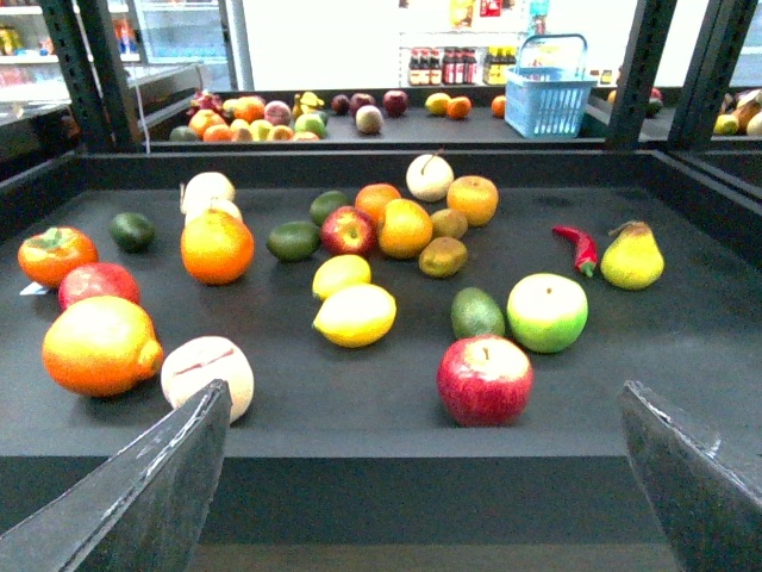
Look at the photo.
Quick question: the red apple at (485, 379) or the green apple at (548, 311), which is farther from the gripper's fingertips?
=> green apple
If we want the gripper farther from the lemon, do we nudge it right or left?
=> right
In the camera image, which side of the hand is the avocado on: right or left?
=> right
